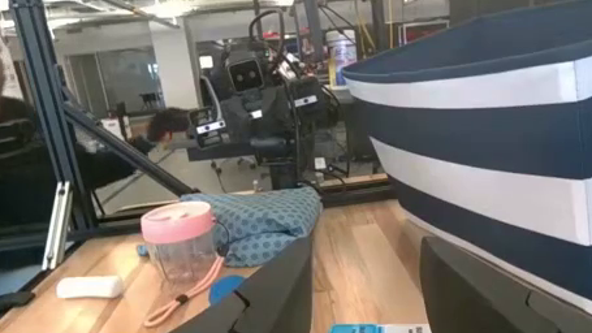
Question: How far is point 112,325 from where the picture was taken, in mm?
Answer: 476mm.

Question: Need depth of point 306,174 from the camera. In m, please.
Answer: Maybe 0.785m.

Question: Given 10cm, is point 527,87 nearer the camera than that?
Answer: nope

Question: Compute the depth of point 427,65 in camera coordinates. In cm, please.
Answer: About 64.8cm.

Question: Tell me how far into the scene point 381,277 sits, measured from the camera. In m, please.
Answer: That's 0.498m.

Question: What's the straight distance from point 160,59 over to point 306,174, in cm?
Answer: Straight line: 348.4cm.

